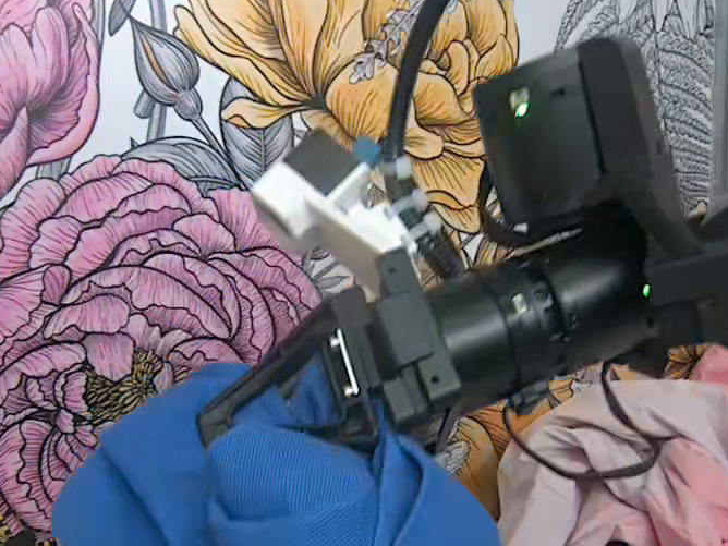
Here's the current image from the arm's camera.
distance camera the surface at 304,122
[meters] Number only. 0.674
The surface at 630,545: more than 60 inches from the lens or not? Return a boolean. false
